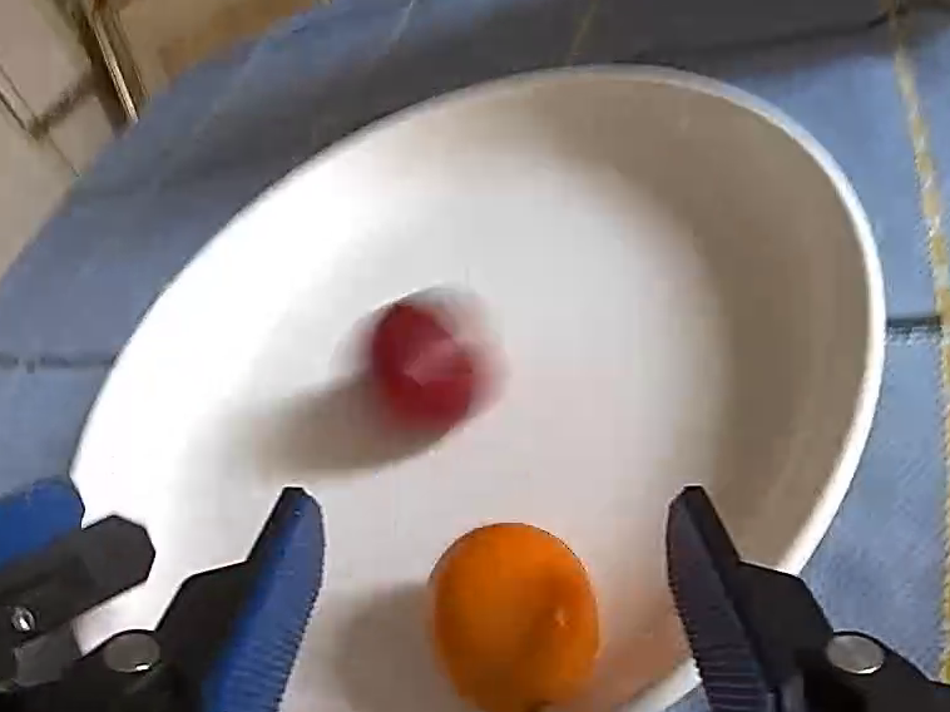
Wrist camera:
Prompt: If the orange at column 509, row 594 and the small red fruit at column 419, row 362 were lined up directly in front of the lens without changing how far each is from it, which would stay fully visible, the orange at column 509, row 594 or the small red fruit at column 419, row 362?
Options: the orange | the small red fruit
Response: the orange

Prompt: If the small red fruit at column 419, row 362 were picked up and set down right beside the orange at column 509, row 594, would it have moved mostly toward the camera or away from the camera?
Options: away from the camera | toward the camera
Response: toward the camera

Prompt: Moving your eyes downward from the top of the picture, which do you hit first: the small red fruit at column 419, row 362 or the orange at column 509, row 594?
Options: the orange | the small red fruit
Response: the small red fruit

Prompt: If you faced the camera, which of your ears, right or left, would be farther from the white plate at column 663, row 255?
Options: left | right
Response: right

